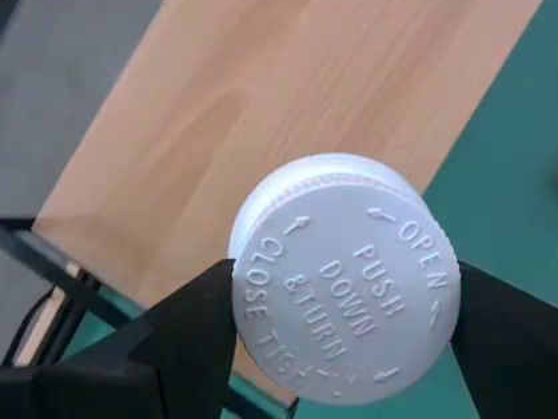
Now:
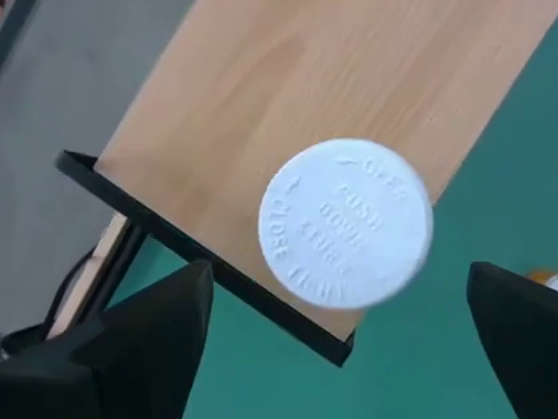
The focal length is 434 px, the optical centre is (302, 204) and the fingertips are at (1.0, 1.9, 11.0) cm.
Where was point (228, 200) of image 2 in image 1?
[171, 261]
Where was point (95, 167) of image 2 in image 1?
[33, 228]
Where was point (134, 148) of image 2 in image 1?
[71, 208]
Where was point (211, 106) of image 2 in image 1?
[151, 163]
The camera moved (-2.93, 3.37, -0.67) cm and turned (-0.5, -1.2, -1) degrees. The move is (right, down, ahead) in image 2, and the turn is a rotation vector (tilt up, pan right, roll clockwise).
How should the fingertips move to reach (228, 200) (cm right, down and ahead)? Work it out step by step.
Same point in image 1: (171, 261)
Lens distortion: small
Corrected for the turn = (171, 261) rotated by (0.5, 1.2, 1) degrees = (180, 255)
Disparity in y = 255 − 200 = 55 px
Pixels from centre = 255 − 204 = 51 px
Depth = (focal length × move down − pixels from centre × move ahead) / disparity = (434 × 3.37 − 51 × (-0.67)) / 55 = (1462.58 − (-34.17)) / 55 = 1496.75 / 55 = 27.2 cm
Right of the camera = (x − centre x) × depth / focal length = (228 − 302) × 27.2 / 434 = -4.6 cm
Down from the camera = (y − centre y) × depth / focal length = (200 − 204) × 27.2 / 434 = -0.3 cm
Offset = (right, down, depth) − fingertips = (-4.6, -0.3, 27.2) − (1.0, 1.9, 11.0) = (-5.6, -2.2, 16.2) cm
If I closed now, would that point be between the fingertips? no
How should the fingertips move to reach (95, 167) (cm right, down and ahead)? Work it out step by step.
Same point in image 1: (33, 228)
Lens distortion: small
Corrected for the turn = (33, 228) rotated by (0.5, 1.2, 1) degrees = (45, 219)
Disparity in y = 219 − 167 = 52 px
Pixels from centre = 219 − 204 = 15 px
Depth = (focal length × move down − pixels from centre × move ahead) / disparity = (434 × 3.37 − 15 × (-0.67)) / 52 = (1462.58 − (-10.05)) / 52 = 1472.63 / 52 = 28.3 cm
Right of the camera = (x − centre x) × depth / focal length = (95 − 302) × 28.3 / 434 = -13.5 cm
Down from the camera = (y − centre y) × depth / focal length = (167 − 204) × 28.3 / 434 = -2.4 cm
Offset = (right, down, depth) − fingertips = (-13.5, -2.4, 28.3) − (1.0, 1.9, 11.0) = (-14.5, -4.3, 17.3) cm
If I closed now, would that point be between the fingertips? no
